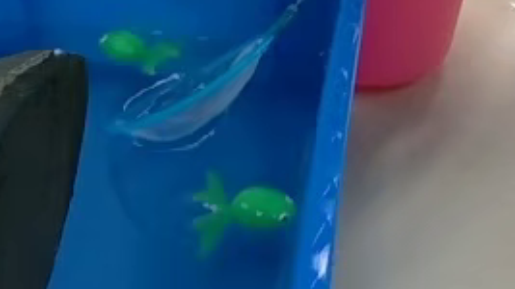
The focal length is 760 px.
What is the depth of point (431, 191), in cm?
31.3
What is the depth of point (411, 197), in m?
0.309
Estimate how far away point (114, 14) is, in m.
0.344
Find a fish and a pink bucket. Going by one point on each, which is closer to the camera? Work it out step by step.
Fish: pixel (263, 209), depth ≈ 28.0 cm
Pink bucket: pixel (417, 10), depth ≈ 33.9 cm
Depths: 28.0 < 33.9
Closer: fish
